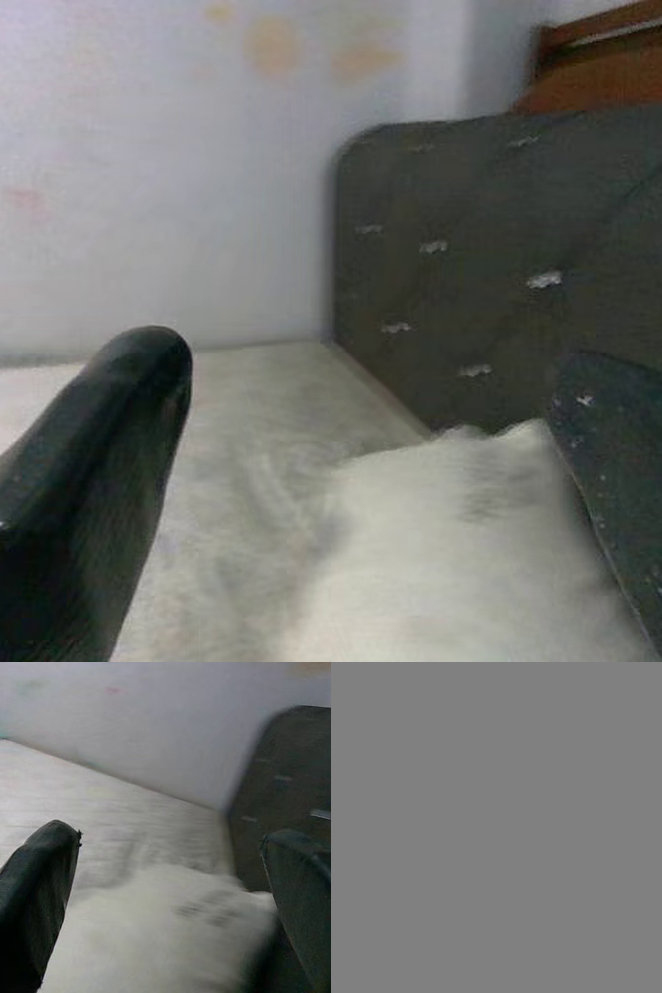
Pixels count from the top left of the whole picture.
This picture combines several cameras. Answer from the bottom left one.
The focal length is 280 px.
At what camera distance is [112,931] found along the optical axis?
1.254 ft

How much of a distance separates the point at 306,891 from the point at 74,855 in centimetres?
7.3

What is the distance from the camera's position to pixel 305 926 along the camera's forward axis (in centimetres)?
8.0

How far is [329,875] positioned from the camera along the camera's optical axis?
0.236 feet

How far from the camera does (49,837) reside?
0.082 metres

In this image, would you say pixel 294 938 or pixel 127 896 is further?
pixel 127 896

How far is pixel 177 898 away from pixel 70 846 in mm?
415

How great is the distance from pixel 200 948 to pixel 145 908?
9.8cm

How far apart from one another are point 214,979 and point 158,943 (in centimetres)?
8.7

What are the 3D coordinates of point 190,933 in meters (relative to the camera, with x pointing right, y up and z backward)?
(0.036, -0.154, -0.417)

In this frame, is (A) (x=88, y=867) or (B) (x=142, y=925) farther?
(A) (x=88, y=867)

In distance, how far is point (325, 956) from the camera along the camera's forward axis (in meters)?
0.073

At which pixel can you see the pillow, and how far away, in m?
[169, 938], 0.398 m

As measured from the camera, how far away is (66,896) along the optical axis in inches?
3.58

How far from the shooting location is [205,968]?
1.250 ft

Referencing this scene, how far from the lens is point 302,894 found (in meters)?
0.081

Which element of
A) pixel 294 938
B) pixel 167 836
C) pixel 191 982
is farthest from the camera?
pixel 167 836

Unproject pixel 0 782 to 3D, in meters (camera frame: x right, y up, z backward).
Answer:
(-0.597, 0.163, -0.986)
